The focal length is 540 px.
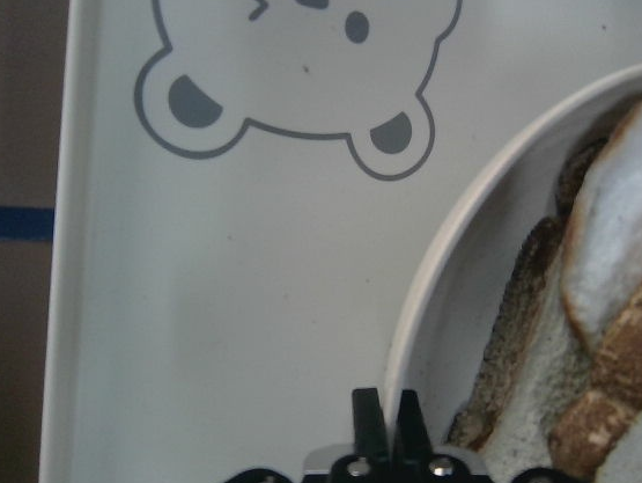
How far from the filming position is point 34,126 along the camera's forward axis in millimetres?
160

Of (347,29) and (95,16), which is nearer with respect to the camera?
(95,16)

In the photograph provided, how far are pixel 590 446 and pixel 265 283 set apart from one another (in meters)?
0.113

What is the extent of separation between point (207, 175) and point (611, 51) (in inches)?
6.97

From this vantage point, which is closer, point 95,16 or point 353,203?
point 95,16

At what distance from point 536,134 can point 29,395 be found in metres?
0.175

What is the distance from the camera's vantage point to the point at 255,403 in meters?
0.193

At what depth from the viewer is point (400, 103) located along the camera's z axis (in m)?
0.196

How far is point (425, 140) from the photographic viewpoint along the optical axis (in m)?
0.202

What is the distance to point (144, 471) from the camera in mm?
182

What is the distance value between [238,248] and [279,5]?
0.270ft

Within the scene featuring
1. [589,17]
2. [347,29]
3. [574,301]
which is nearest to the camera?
[574,301]

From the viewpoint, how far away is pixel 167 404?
18.2 centimetres

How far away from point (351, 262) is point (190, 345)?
0.063m

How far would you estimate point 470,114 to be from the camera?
0.206m

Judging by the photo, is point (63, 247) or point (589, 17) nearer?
point (63, 247)

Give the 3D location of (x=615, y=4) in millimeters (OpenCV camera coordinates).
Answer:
(125, -100, 220)

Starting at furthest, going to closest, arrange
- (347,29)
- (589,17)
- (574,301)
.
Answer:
(589,17) > (347,29) > (574,301)

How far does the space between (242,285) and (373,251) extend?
5.0 cm

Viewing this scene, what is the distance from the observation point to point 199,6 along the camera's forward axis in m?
0.171

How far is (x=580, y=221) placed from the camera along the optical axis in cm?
16.2

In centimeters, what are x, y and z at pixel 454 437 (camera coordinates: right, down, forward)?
(4.4, 6.5, 17.8)

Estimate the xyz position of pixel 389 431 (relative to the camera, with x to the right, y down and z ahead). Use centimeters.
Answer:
(1.8, 5.0, 14.0)
